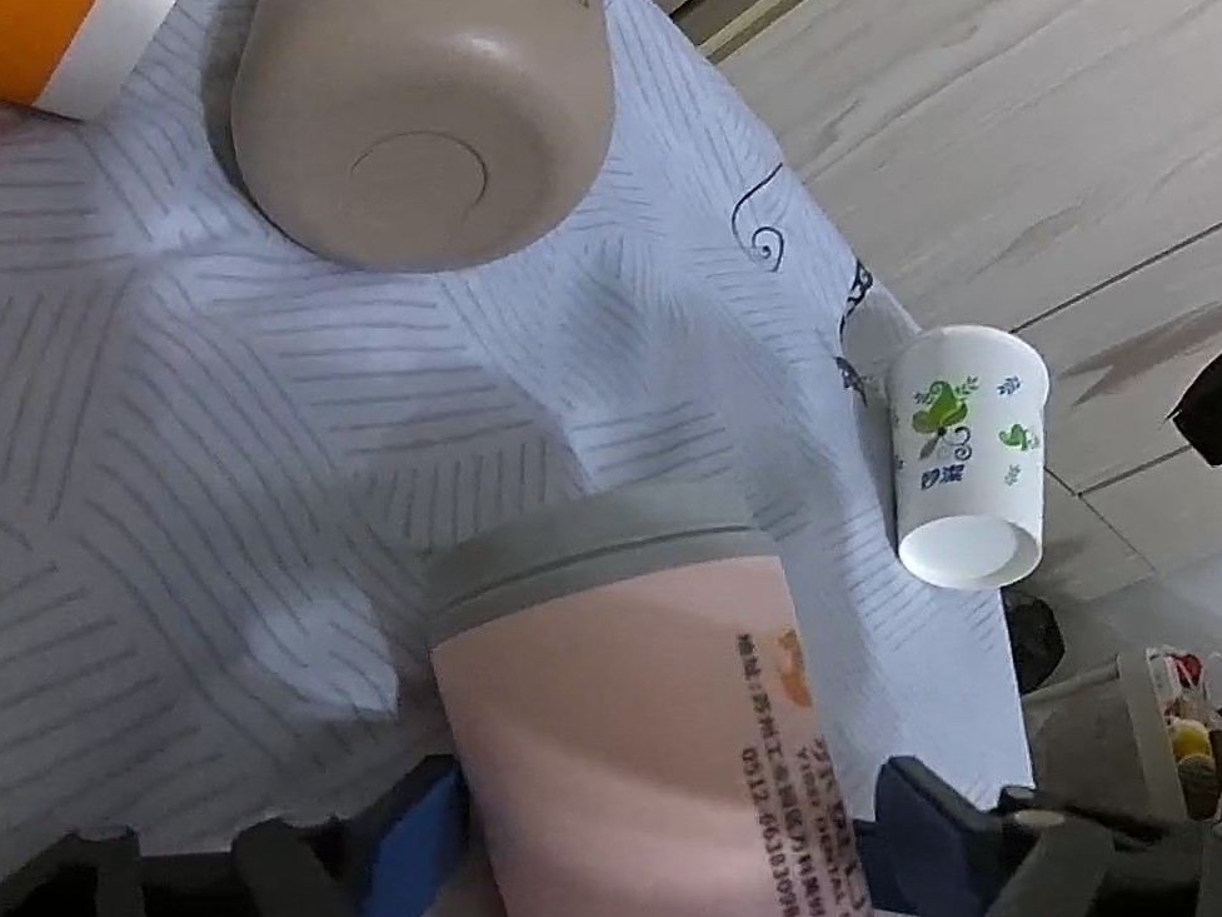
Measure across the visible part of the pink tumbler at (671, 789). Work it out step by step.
True size ≈ 5.2 cm
Edges: (486, 839), (825, 748)
Apparent size = √((825 - 486)² + (839 - 748)²) = 351 px
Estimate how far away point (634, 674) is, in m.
0.126
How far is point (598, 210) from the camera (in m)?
0.254
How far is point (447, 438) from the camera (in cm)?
18.7
